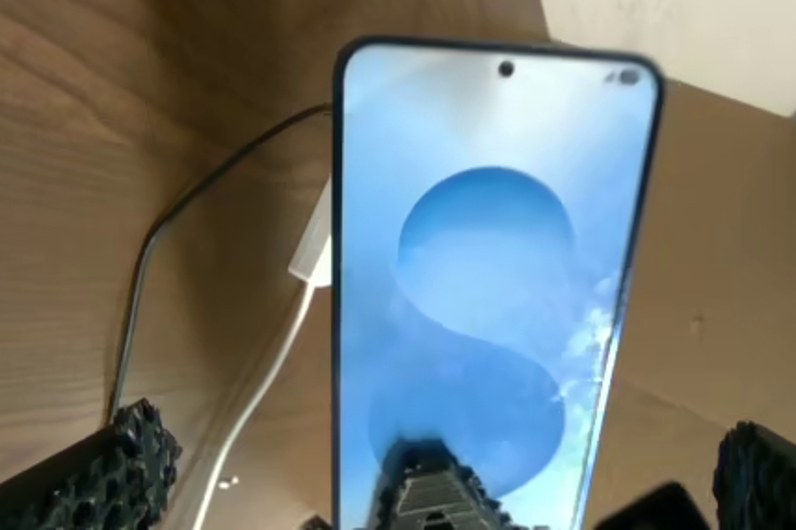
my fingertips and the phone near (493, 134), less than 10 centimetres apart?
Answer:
yes
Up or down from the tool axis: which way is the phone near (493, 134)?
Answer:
up
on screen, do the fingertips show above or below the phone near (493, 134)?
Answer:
below
